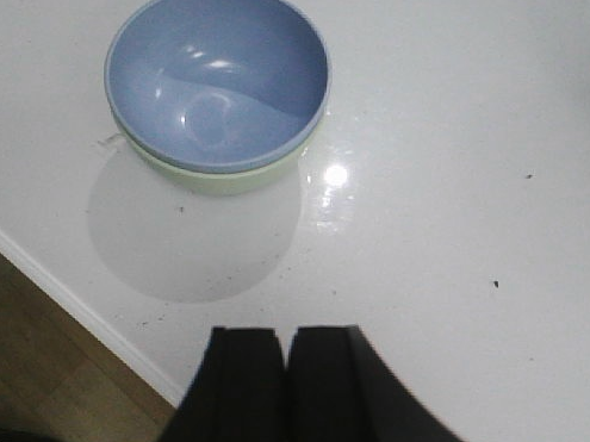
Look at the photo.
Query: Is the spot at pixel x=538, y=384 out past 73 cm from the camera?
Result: no
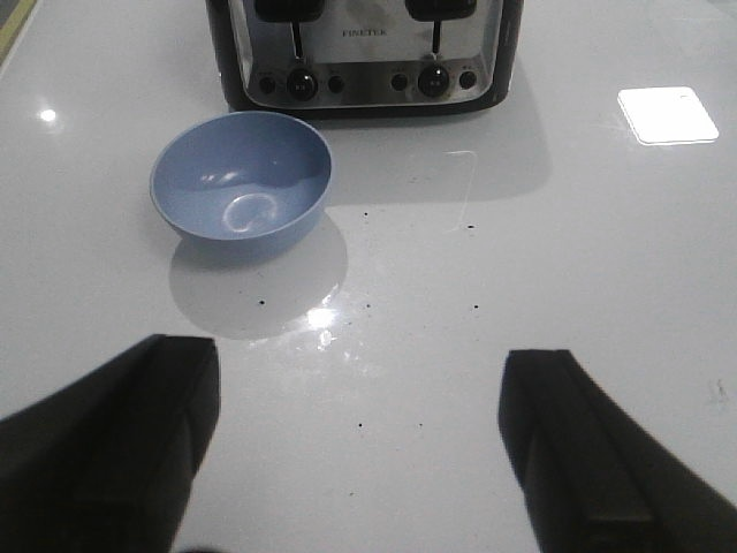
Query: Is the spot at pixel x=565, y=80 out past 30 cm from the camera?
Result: yes
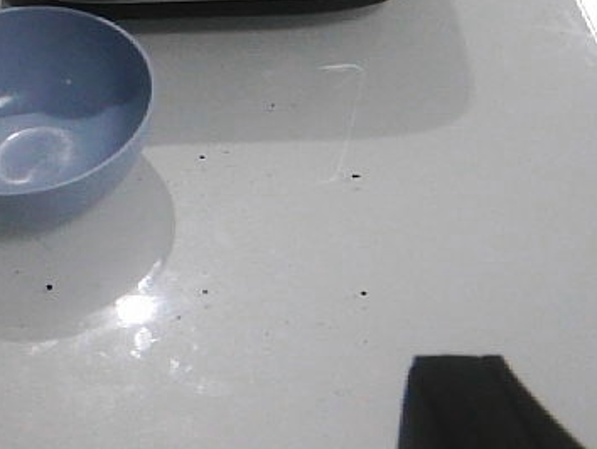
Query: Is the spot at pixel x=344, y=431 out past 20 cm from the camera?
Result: yes
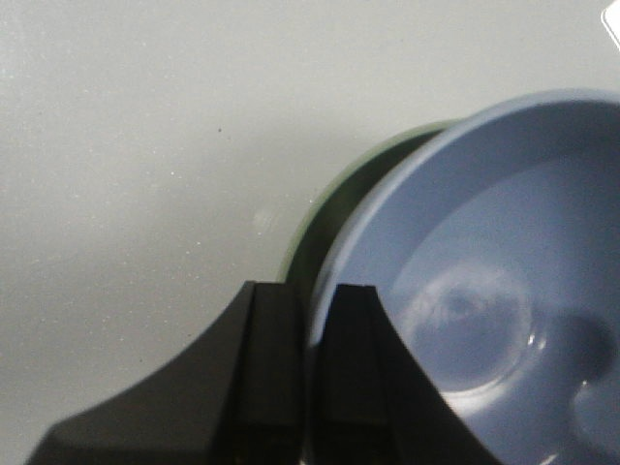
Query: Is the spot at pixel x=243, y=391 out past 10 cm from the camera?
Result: no
